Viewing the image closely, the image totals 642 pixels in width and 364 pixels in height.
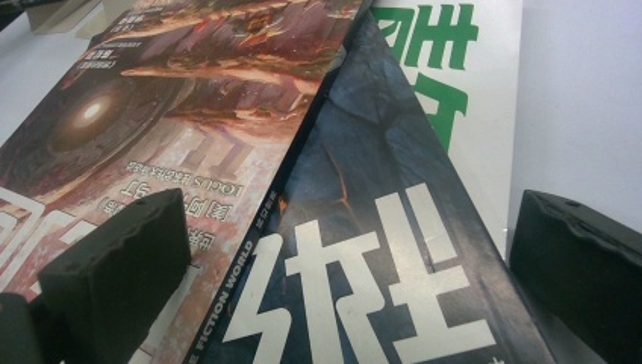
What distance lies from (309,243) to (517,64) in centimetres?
9.0

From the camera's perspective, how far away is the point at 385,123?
0.346 feet

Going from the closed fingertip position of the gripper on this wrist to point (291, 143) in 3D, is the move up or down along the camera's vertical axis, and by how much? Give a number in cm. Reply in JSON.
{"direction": "up", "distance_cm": 1.9}

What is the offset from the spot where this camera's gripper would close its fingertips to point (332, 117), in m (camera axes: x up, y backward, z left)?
(0.029, -0.002, 0.005)

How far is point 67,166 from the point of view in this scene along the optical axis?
143mm

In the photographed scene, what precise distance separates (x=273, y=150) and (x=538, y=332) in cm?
8.2

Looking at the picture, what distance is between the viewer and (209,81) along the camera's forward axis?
0.142 m

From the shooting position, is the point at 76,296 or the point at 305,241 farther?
the point at 305,241

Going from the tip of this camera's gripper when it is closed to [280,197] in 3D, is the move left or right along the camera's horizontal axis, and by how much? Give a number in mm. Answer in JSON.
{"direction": "left", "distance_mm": 21}

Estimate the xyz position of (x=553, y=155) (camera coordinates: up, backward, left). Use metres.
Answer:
(0.009, -0.108, -0.077)

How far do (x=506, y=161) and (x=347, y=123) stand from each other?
0.049 m

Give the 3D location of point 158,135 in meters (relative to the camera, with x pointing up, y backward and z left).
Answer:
(0.019, -0.133, 0.066)

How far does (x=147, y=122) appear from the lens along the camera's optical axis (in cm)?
14.1

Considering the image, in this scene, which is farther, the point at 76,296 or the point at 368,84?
the point at 368,84

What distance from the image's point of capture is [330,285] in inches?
3.28

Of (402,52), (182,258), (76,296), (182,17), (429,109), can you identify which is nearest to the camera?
(76,296)

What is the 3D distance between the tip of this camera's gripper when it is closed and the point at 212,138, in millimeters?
54

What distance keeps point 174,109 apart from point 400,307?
0.118m

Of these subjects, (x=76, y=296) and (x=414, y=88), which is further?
(x=414, y=88)

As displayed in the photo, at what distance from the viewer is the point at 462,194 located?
84 millimetres

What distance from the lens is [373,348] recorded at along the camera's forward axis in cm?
7.2

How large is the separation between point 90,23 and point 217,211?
37.1 cm

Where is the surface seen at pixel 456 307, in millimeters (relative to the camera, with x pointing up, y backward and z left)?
(-27, -71, -30)

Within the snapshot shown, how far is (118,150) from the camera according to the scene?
0.447 ft

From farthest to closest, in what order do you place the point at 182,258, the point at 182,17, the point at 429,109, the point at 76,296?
the point at 182,17 → the point at 429,109 → the point at 182,258 → the point at 76,296

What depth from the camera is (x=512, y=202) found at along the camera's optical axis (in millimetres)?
104

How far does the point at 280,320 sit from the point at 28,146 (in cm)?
17.2
